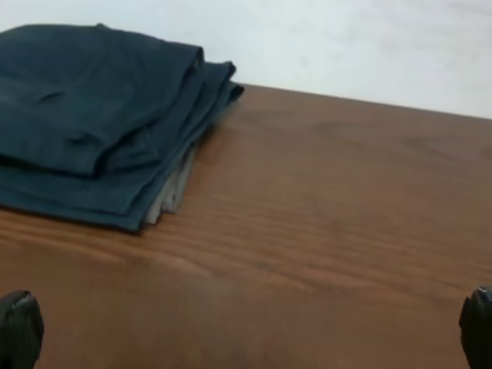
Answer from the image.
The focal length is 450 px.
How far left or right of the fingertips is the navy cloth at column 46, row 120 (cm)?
Maybe 16.4 cm to the left.
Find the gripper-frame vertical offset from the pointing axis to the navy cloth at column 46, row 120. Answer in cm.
You'd move 6.0 cm down.
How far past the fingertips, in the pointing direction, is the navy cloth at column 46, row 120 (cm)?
26.0 cm in the pointing direction.
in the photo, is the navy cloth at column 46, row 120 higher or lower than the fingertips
In the photo, the navy cloth at column 46, row 120 appears higher than the fingertips.
